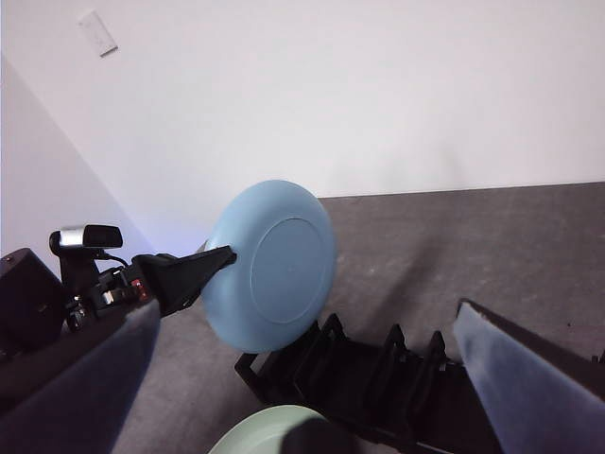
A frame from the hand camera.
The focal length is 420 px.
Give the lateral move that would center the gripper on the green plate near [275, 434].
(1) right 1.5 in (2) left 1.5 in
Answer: 2
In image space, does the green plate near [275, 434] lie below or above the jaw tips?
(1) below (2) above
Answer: 1
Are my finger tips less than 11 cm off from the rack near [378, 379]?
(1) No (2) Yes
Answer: 2
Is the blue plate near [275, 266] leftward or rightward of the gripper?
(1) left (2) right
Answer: 1
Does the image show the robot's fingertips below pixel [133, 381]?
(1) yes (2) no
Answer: 2
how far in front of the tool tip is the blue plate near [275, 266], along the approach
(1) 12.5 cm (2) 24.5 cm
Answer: 2
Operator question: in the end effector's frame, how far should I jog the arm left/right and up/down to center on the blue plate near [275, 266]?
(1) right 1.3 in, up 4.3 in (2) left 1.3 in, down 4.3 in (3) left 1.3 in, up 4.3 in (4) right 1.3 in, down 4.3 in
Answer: 2
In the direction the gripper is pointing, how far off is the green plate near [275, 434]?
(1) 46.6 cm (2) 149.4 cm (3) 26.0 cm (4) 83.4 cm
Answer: 3
